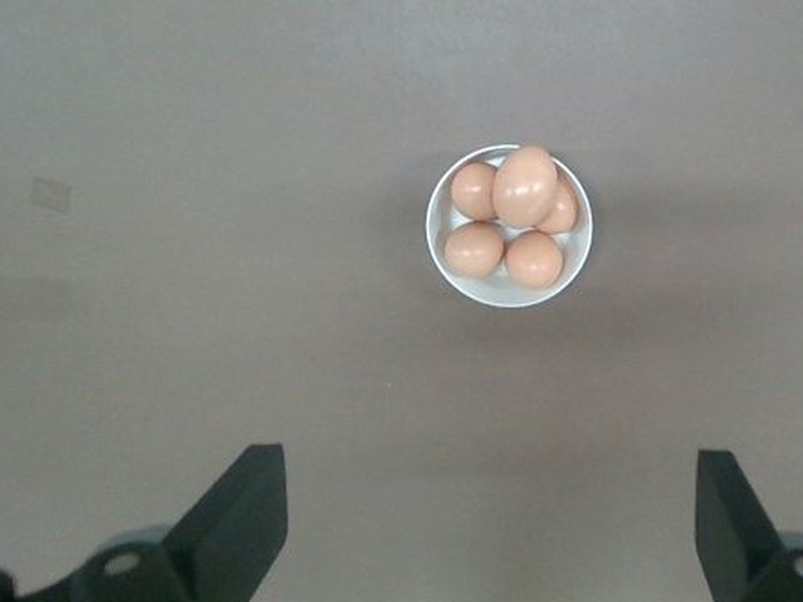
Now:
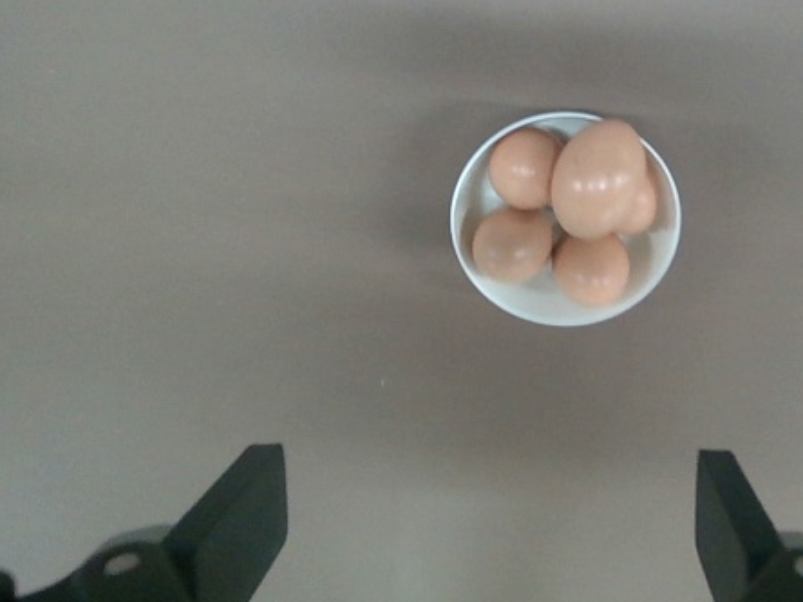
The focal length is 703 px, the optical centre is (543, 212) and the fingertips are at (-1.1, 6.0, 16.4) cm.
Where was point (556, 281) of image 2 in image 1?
[508, 274]
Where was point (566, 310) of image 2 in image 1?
[517, 295]
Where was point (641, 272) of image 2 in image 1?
[569, 262]
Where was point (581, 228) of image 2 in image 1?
[515, 224]
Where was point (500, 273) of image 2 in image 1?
[466, 271]
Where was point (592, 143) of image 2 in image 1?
[515, 160]
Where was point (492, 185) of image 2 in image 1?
[455, 205]
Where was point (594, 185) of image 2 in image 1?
[519, 190]
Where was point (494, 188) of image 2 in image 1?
[457, 208]
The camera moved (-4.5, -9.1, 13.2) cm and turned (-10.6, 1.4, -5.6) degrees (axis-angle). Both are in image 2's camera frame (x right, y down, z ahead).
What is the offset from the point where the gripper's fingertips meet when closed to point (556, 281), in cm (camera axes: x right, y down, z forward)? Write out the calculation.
In image 1: (508, 274)
Lens distortion: small
Corrected for the turn = (508, 274) rotated by (10.6, -1.4, 5.6) degrees = (491, 139)
Shift in y = 139 − 281 = -142 px
Pixels from centre = 139 − 212 = -73 px
Depth = (focal length × move down − pixels from centre × move ahead) / shift = (703 × (-9.1) − (-73) × 13.2) / (-142) = (-6397.3 − (-963.6)) / (-142) = -5433.7 / (-142) = 38.3 cm
Right of the camera = (x − centre x) × depth / focal length = (556 − 543) × 38.3 / 703 = 0.7 cm
Down from the camera = (y − centre y) × depth / focal length = (281 − 212) × 38.3 / 703 = 3.8 cm
Offset = (right, down, depth) − fingertips = (0.7, 3.8, 38.3) − (-1.1, 6.0, 16.4) = (1.8, -2.2, 21.9) cm
Is that point where the fingertips would close? no
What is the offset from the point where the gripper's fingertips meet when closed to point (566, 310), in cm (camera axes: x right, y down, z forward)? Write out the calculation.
In image 1: (517, 295)
Lens distortion: small
Corrected for the turn = (517, 295) rotated by (10.6, -1.4, 5.6) degrees = (498, 161)
Shift in y = 161 − 310 = -149 px
Pixels from centre = 161 − 212 = -51 px
Depth = (focal length × move down − pixels from centre × move ahead) / shift = (703 × (-9.1) − (-51) × 13.2) / (-149) = (-6397.3 − (-673.2)) / (-149) = -5724.1 / (-149) = 38.4 cm
Right of the camera = (x − centre x) × depth / focal length = (566 − 543) × 38.4 / 703 = 1.3 cm
Down from the camera = (y − centre y) × depth / focal length = (310 − 212) × 38.4 / 703 = 5.4 cm
Offset = (right, down, depth) − fingertips = (1.3, 5.4, 38.4) − (-1.1, 6.0, 16.4) = (2.4, -0.6, 22.0) cm
Is that point where the fingertips would close? no
